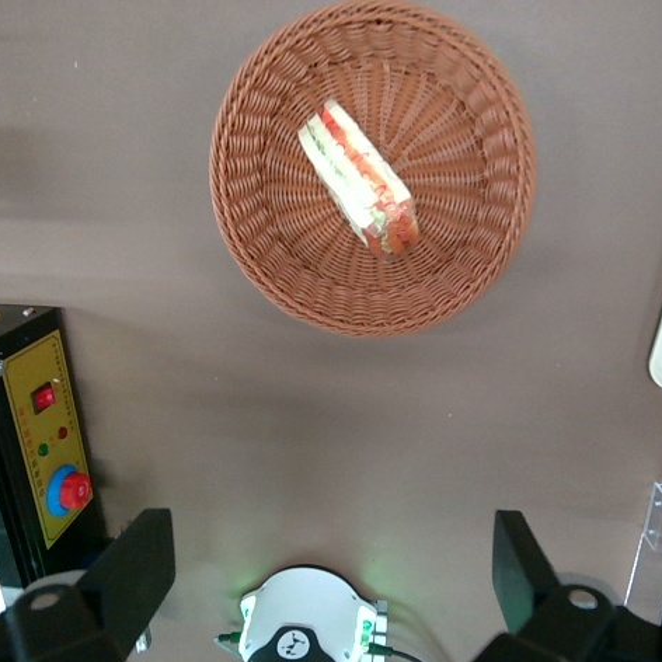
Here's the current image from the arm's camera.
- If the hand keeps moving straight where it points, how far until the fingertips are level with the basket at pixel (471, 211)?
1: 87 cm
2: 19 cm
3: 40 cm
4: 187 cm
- 3
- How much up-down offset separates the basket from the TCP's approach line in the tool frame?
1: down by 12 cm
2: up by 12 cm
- 2
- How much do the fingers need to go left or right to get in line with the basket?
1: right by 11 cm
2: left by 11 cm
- 1
